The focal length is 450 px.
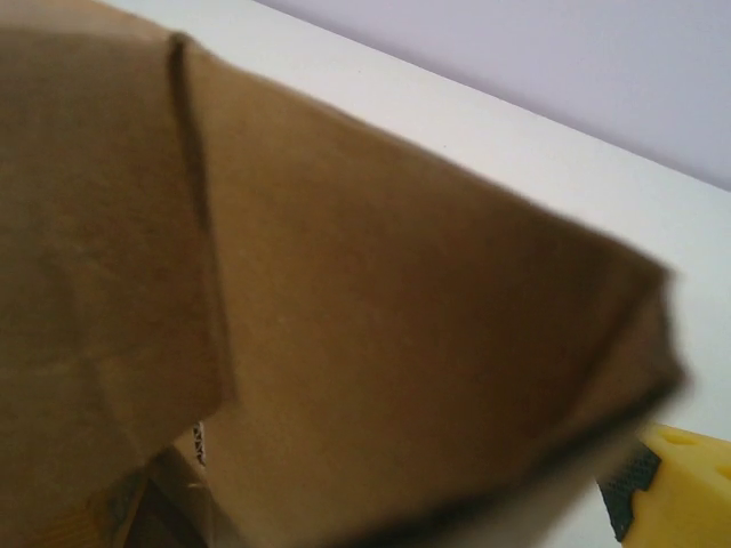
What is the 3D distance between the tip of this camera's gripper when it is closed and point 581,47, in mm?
433

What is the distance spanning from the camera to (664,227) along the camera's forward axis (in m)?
0.378

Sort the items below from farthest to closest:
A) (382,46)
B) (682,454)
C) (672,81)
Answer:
(382,46), (672,81), (682,454)

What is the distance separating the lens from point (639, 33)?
372mm

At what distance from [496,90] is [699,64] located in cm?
17.2

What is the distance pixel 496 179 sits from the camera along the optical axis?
38.7 cm

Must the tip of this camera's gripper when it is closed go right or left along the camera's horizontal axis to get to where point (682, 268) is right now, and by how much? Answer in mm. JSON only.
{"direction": "right", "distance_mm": 250}

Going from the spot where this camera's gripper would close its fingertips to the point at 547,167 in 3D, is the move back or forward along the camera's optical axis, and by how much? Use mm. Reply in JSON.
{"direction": "forward", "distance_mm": 313}

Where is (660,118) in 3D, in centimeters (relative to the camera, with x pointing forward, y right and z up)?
(41.0, 27.2, 14.4)

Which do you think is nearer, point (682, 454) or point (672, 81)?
point (682, 454)

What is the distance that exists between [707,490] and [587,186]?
381mm

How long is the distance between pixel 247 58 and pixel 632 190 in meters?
0.394

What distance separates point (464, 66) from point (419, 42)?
0.175 feet

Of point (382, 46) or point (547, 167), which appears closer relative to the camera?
point (547, 167)

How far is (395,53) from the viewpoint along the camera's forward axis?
19.18 inches

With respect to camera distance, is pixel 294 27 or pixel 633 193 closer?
pixel 633 193

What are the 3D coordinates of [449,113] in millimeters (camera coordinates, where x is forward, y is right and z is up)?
(437, 80, 157)

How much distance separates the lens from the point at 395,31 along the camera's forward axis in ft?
1.540

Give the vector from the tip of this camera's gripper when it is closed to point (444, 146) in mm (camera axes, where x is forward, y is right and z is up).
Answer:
(312, 69, 151)

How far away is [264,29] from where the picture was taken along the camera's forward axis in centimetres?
49.0

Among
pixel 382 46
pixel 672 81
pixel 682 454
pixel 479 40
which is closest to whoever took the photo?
pixel 682 454

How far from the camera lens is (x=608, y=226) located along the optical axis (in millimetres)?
370

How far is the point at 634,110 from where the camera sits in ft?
1.365

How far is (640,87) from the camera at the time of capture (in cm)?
40.0

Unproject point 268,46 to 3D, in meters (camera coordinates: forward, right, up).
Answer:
(0.470, -0.105, 0.241)

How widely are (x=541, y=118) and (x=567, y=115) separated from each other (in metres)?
0.024

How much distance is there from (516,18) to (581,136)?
0.423ft
